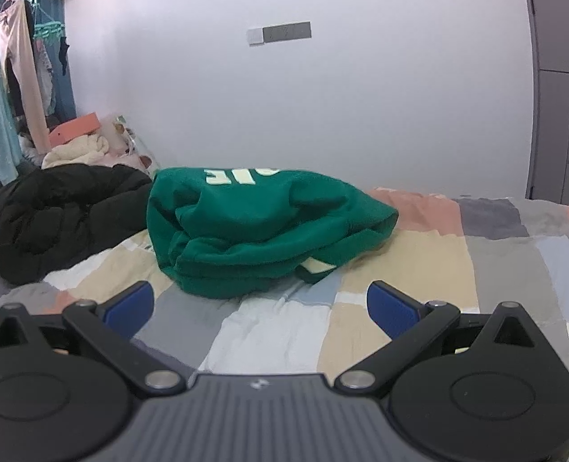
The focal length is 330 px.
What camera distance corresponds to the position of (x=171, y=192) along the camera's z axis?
2.149 feet

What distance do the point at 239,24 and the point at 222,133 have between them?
69.7 cm

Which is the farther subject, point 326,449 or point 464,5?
point 464,5

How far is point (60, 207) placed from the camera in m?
0.816

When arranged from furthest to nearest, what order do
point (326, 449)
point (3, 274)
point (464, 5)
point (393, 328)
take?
1. point (464, 5)
2. point (3, 274)
3. point (393, 328)
4. point (326, 449)

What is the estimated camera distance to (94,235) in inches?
30.56

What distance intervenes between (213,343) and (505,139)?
1.951 meters

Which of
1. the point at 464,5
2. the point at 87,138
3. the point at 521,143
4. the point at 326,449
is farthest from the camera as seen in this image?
the point at 87,138

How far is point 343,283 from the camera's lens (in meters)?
0.606

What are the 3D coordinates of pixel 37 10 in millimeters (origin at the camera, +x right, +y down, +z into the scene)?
(-1544, -1375, 1316)

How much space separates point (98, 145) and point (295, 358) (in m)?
2.138

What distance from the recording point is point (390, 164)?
1.870 metres

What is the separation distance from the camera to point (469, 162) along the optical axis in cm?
174.2

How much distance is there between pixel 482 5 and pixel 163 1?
6.409 feet

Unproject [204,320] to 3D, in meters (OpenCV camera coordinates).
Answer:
(-0.133, 0.154, 0.542)

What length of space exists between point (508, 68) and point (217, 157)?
1.913 m

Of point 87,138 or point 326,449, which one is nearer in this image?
point 326,449

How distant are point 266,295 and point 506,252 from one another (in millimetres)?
509

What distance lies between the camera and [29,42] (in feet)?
4.054

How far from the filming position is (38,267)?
2.202ft

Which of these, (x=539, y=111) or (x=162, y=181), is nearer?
(x=162, y=181)

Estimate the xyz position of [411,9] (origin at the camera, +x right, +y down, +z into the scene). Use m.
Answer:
(0.716, -1.181, 1.430)

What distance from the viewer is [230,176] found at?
0.659 meters
